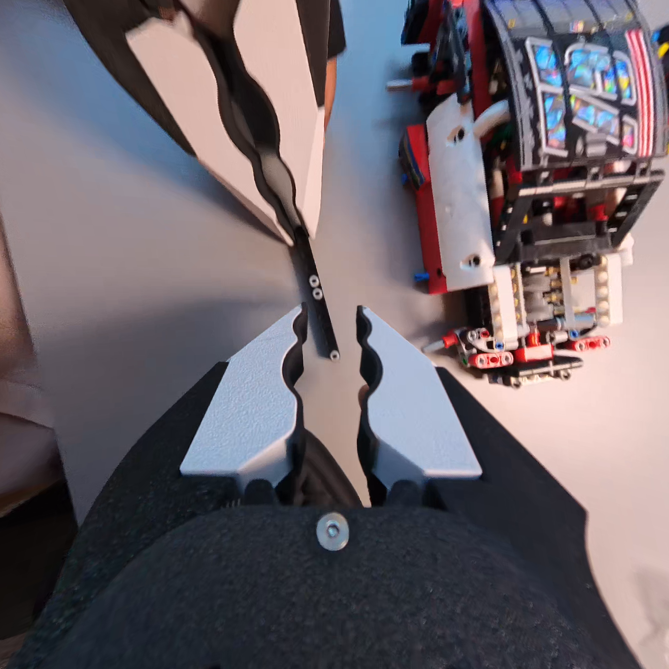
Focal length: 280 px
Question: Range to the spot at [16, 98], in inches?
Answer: I'd say 6.3 in.

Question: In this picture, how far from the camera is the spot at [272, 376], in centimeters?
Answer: Its depth is about 8.9 cm.

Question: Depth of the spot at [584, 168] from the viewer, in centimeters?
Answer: I'd estimate 12.4 cm.

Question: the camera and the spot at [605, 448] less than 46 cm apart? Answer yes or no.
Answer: yes

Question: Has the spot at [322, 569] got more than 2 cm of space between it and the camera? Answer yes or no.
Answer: yes

